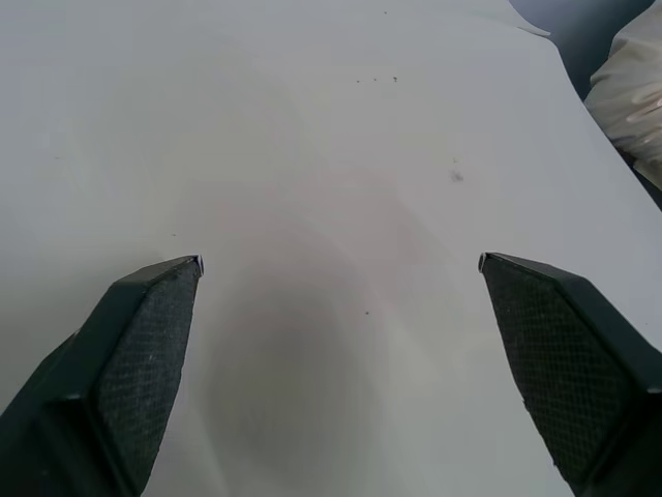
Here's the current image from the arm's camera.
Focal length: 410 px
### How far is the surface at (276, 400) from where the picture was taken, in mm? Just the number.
108

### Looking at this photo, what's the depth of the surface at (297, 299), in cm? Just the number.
12.9

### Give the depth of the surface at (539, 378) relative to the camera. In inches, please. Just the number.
3.0

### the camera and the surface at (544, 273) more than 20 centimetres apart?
no

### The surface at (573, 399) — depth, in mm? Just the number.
68

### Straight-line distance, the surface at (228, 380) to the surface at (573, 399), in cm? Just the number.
7.7

